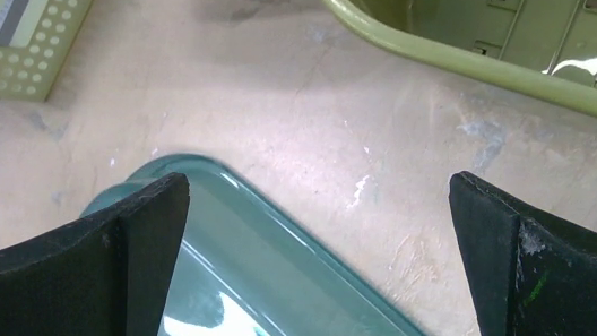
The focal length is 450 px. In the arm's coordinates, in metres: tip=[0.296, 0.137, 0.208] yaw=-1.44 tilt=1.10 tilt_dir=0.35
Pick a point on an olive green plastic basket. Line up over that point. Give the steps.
Olive green plastic basket: pixel (18, 14)
Going straight down, the gripper lands at: (424, 194)
Error right in the picture ≈ -0.351 m
Error up in the picture ≈ 0.168 m
Picture right, in the arm's axes = (cos(yaw), sin(yaw)) = (cos(-1.44), sin(-1.44)) = (0.130, -0.991)
Picture up, in the arm's axes = (-sin(yaw), cos(yaw)) = (0.991, 0.130)
Move = error right × picture right + error up × picture up = -0.351 × (0.130, -0.991) + 0.168 × (0.991, 0.130) = (0.121, 0.370) m
New position = tip + move = (0.296, 0.137) + (0.121, 0.370) = (0.417, 0.507) m
Distance to move = √(0.121² + 0.370²) = 0.389 m
Lined up to begin with (within 0.02 m)? 0.389 ≥ 0.02, so no
